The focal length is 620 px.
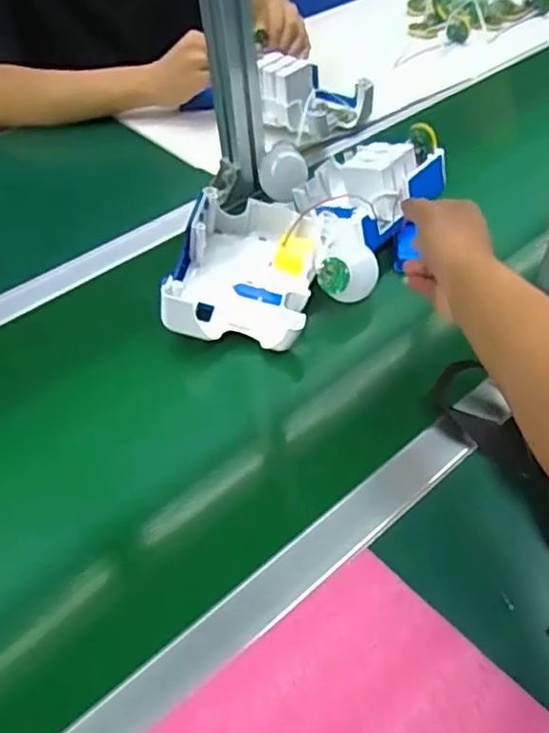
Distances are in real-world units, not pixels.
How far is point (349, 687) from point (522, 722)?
0.114 metres

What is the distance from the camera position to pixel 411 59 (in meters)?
1.068

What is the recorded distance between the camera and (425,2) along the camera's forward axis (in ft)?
3.943

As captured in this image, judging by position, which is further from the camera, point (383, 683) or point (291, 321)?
point (291, 321)

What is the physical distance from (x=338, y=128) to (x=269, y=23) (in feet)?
0.642

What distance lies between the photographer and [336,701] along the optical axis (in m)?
0.379

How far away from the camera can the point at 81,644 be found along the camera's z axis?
2.063 feet

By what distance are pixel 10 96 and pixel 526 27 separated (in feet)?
2.831

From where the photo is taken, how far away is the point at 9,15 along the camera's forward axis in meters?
1.049

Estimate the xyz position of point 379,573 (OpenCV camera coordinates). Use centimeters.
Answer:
(7.9, 15.6, 44.4)

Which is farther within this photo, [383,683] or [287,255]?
[287,255]

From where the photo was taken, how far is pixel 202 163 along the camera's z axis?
1.018m

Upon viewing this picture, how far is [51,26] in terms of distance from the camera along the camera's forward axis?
106.8 centimetres

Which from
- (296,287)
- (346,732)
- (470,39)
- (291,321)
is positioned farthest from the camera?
(470,39)

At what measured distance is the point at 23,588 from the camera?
605mm

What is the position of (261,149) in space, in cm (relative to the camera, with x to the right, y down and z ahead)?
(-1.0, -25.0, 79.9)

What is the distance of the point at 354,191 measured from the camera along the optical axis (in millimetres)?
764

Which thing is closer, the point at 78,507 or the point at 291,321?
the point at 291,321

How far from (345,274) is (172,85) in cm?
49.1

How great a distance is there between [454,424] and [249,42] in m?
0.458

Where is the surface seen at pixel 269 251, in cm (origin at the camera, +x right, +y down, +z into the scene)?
(-0.2, -12.3, 73.1)

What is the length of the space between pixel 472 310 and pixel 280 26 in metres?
0.694

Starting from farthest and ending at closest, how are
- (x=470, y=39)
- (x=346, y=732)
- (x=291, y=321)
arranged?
(x=470, y=39) > (x=291, y=321) > (x=346, y=732)
